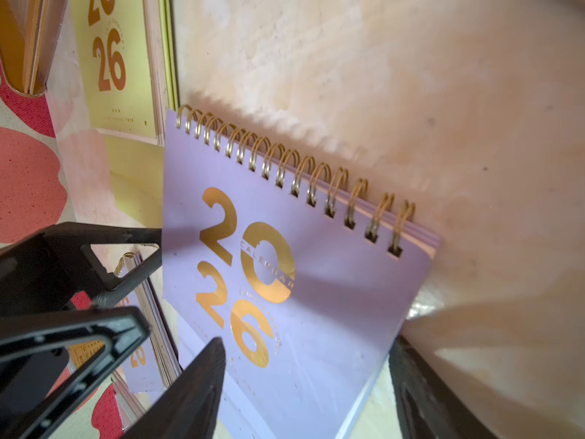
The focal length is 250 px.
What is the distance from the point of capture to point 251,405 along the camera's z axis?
0.512 ft

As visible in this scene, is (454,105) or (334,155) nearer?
(454,105)

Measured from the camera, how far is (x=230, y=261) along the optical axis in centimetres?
13.4

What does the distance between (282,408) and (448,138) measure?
0.143 metres

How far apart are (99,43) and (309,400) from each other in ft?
0.903

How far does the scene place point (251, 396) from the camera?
0.153m

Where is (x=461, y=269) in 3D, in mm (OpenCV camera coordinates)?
(54, 15, 77)

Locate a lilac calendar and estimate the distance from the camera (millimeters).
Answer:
[294, 285], 109 millimeters

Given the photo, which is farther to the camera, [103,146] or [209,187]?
[103,146]

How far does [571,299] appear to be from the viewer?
0.201 ft

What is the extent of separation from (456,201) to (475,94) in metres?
0.029

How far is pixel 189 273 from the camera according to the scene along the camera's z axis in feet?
0.545

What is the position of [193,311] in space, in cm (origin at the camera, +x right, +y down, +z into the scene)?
(-6.8, 5.9, 17.5)

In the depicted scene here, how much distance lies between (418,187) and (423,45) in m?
0.040

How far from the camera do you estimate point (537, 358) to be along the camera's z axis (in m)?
0.069

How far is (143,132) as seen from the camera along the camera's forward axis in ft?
0.581

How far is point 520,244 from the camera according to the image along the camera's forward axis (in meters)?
0.066

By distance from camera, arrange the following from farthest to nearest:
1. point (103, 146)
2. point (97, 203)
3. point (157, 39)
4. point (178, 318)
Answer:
1. point (97, 203)
2. point (103, 146)
3. point (178, 318)
4. point (157, 39)
